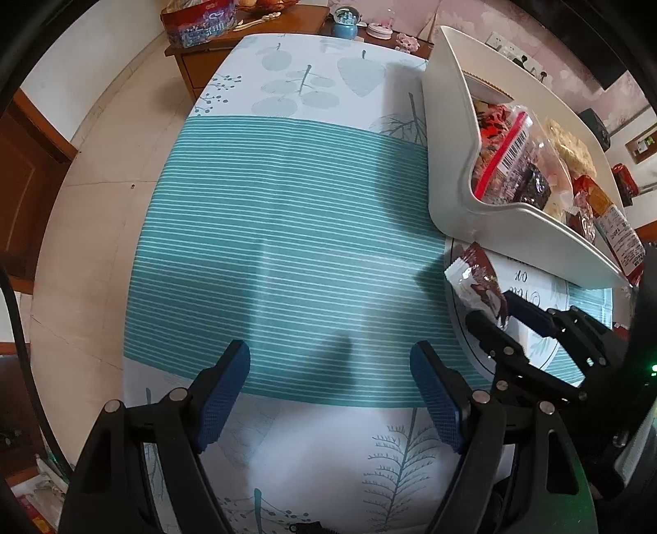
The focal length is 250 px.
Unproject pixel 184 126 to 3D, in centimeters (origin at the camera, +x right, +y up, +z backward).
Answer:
(-13.8, 14.8, -18.5)

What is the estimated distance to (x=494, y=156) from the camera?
0.12 m

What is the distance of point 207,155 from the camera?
0.599ft

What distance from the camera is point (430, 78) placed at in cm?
18.8

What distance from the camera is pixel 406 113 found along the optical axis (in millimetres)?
213

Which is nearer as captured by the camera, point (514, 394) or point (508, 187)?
point (514, 394)

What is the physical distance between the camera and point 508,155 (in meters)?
0.12

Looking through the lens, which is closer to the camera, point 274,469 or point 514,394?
point 514,394

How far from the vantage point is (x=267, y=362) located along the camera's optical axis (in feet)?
0.53

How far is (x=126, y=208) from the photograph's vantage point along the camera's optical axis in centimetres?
81.4

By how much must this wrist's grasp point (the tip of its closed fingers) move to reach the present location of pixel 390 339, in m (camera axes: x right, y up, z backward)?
(0.046, -0.009, -0.044)

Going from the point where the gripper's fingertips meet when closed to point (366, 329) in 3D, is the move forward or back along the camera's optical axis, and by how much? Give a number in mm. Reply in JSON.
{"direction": "forward", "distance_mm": 43}

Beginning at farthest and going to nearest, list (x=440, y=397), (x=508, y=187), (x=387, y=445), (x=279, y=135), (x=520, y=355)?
(x=279, y=135), (x=387, y=445), (x=508, y=187), (x=520, y=355), (x=440, y=397)

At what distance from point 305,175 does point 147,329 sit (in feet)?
0.57

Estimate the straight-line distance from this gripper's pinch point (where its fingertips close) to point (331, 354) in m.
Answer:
0.04

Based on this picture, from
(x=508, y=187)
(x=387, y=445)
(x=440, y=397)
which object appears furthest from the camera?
(x=387, y=445)

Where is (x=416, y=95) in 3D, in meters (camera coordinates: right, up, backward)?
(0.104, 0.211, -0.222)

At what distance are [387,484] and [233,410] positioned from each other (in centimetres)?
14.0

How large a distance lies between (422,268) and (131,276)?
23.4cm

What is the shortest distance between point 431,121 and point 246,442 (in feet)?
1.03

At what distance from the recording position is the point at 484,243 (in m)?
0.18

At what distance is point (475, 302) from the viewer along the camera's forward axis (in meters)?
0.15

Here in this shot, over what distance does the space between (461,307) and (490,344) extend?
4.8 centimetres

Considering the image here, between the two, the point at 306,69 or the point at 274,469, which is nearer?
the point at 274,469

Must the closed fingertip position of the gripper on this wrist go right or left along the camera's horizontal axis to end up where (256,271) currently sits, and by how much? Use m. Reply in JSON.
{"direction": "left", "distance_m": 0.048}

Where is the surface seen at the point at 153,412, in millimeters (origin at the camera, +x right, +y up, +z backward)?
(-60, -46, -63)

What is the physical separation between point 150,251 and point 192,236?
0.133 feet
